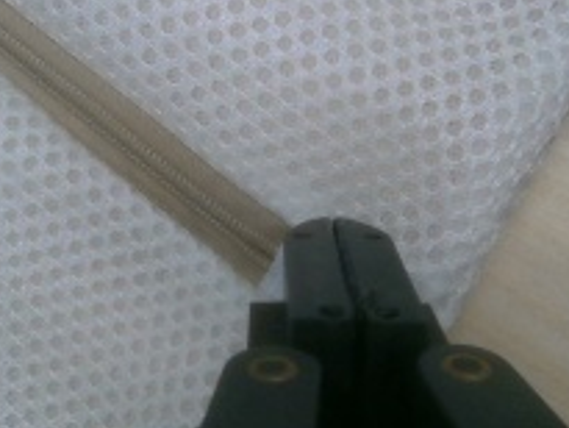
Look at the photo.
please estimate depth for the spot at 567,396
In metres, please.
0.105 m
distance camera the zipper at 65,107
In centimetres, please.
12.3 cm
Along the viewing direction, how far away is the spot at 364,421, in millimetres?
70 mm
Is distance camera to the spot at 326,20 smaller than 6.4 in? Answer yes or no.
Yes
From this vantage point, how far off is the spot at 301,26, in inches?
4.5 in
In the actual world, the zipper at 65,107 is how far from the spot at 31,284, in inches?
1.4 in
